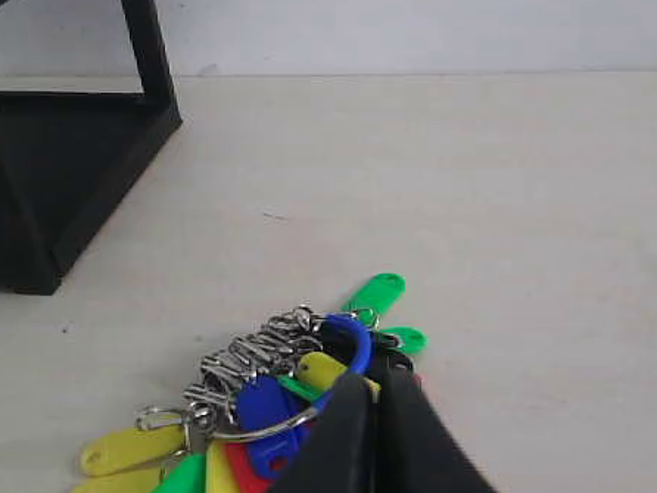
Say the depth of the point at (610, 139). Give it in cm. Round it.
54 cm

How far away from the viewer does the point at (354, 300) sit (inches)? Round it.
16 in

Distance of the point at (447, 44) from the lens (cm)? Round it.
65 cm

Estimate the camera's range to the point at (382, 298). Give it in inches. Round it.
16 in

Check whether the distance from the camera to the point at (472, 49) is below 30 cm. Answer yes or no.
no

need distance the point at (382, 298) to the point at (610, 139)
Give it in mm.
253 mm

